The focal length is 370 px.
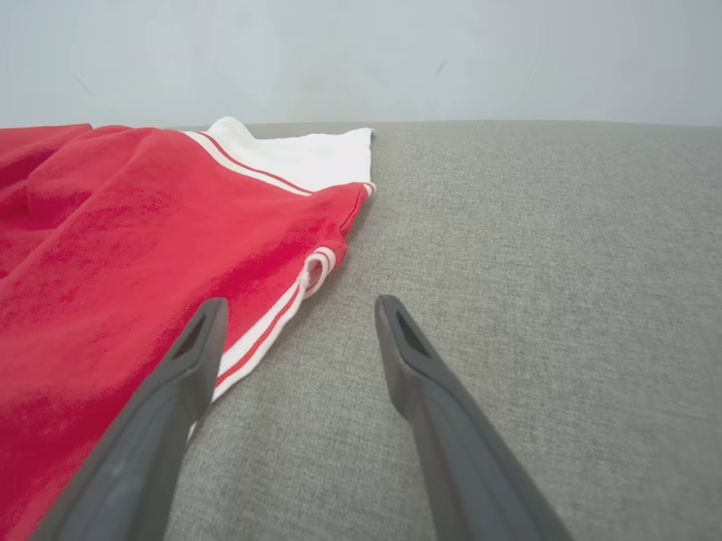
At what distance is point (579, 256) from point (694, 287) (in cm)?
3.9

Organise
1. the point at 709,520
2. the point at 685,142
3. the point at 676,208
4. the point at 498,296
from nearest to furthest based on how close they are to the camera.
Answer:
the point at 709,520, the point at 498,296, the point at 676,208, the point at 685,142

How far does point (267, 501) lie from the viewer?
0.334ft

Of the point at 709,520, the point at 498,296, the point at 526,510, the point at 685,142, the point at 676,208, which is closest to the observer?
the point at 526,510

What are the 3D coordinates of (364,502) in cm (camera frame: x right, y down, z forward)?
(0.1, 6.5, 10.1)

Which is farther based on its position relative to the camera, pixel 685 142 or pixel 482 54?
pixel 482 54

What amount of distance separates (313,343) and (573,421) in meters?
0.087

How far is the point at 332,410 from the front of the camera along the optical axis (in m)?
0.121

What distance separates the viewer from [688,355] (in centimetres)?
12.9

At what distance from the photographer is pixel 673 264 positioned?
16.1cm

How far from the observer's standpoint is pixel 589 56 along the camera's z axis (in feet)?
1.266

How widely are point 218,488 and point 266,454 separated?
17 mm

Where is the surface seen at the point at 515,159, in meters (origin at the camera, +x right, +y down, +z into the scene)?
(0.092, -0.067, 0.243)

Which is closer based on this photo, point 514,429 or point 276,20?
point 514,429

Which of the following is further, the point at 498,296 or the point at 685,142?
the point at 685,142

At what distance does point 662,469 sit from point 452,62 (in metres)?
0.423

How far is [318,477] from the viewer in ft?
0.347

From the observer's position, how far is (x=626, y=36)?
0.368 m

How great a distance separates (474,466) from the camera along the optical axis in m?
0.064

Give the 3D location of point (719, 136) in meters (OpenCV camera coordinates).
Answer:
(0.225, -0.084, 0.259)

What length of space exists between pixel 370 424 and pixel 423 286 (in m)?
0.064

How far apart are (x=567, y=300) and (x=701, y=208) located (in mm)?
100

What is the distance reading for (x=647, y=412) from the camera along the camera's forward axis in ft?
0.379
